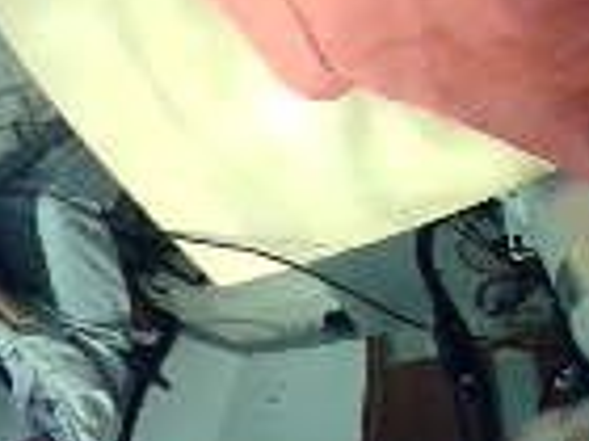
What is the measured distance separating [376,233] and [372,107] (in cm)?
13.8

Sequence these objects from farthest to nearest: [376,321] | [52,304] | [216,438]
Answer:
[216,438]
[52,304]
[376,321]

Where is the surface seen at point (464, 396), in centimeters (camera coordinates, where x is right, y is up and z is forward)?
(12.4, -12.9, 19.8)

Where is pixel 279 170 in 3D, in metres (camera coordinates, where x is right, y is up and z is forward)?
(-0.014, 0.049, 0.300)

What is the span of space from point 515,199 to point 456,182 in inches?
3.82

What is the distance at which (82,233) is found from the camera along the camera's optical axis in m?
0.767

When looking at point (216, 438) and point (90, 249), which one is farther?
point (216, 438)

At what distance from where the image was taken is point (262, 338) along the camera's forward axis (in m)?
1.926

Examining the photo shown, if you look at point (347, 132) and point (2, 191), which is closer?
point (347, 132)

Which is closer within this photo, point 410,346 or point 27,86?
point 27,86

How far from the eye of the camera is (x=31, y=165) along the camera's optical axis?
0.871m

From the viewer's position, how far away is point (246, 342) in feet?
6.547

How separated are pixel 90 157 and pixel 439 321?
977 mm

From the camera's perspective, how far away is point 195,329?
6.687ft

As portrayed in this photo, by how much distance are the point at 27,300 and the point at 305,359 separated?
4.832ft

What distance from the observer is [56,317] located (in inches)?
32.43

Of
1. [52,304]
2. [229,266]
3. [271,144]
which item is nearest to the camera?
[271,144]

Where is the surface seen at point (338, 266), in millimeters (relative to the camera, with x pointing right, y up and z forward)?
(90, -95, 639)

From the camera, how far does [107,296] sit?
85.9cm

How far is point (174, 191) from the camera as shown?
33.9 cm

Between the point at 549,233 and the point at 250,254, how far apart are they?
320 millimetres

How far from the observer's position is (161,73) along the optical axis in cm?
25.0

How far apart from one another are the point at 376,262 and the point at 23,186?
3.614 feet
